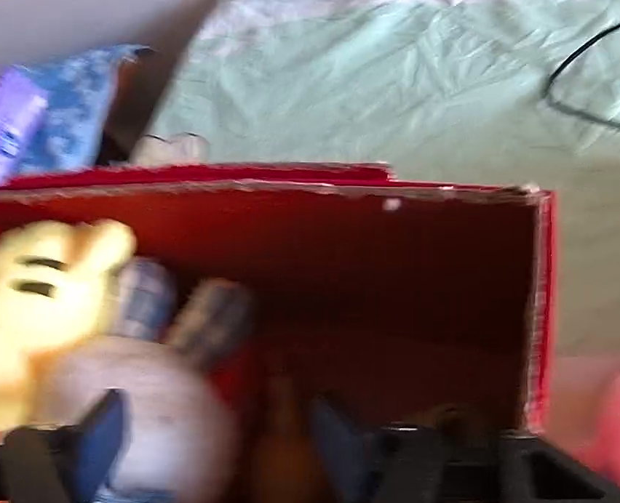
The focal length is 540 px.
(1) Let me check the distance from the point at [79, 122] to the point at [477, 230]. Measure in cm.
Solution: About 43.4 cm, straight-line.
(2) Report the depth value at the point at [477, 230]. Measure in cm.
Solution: That's 17.2 cm.
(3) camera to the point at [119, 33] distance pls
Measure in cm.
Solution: Roughly 61.4 cm.
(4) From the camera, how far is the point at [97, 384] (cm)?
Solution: Depth: 17.8 cm.
